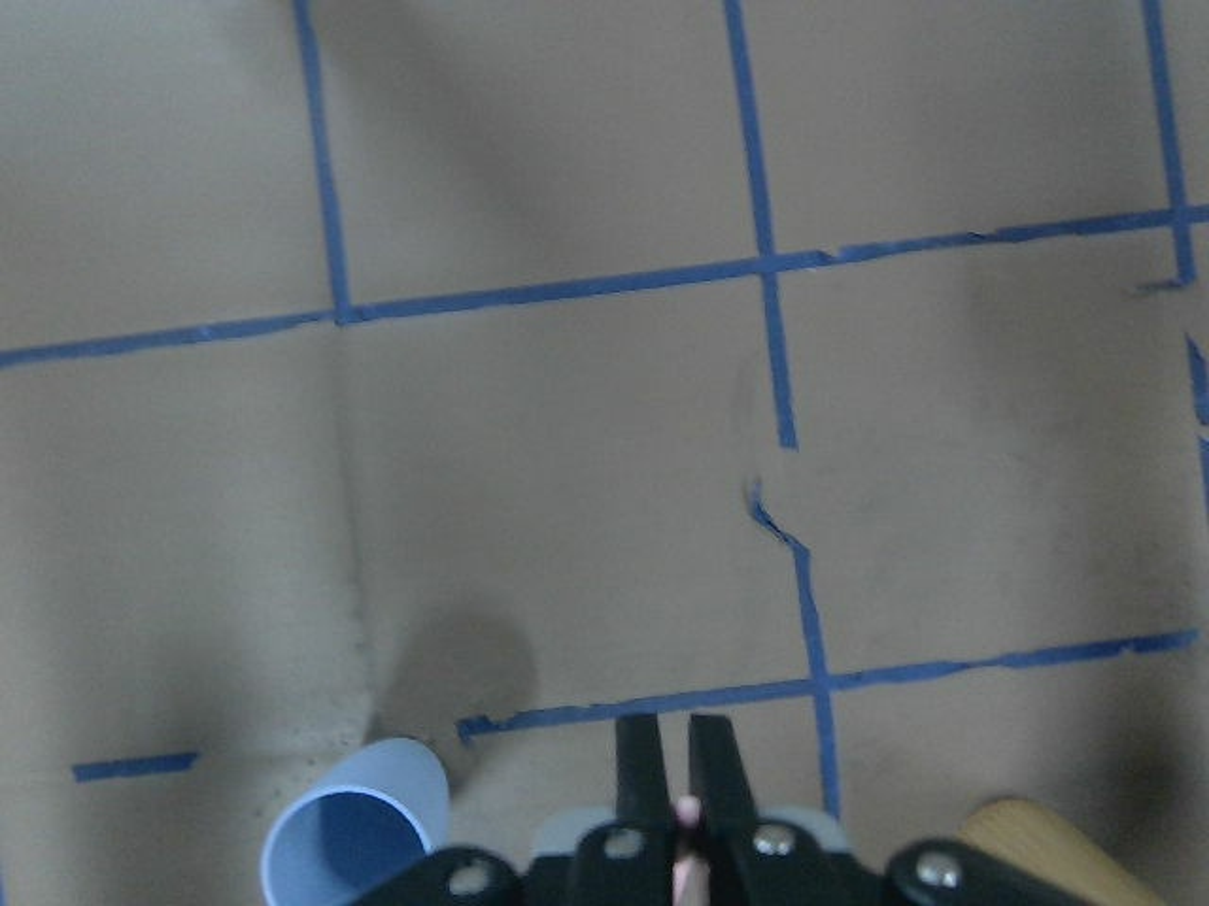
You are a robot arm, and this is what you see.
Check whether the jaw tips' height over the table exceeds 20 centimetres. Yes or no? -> Yes
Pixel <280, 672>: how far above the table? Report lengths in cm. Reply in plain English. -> Relative to the table, the height of pixel <280, 672> is 0.0 centimetres.
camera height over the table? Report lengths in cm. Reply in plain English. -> The camera is 49.3 centimetres above the table.
